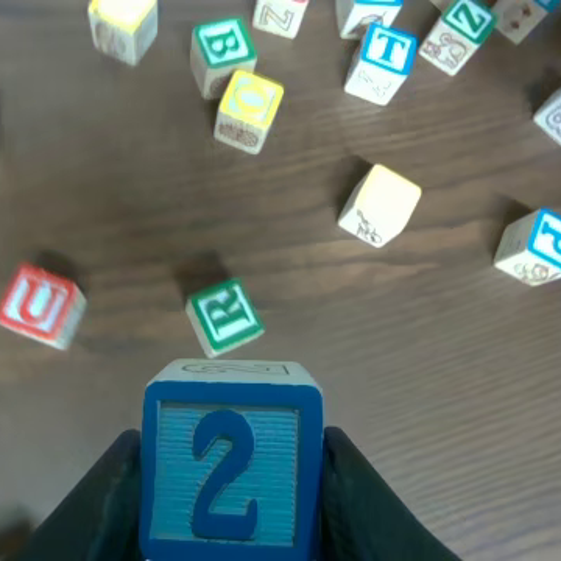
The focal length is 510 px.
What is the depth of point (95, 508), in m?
0.066
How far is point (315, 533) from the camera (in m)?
0.081
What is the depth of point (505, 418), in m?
0.282
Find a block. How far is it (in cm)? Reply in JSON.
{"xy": [232, 446], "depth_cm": 8.1}
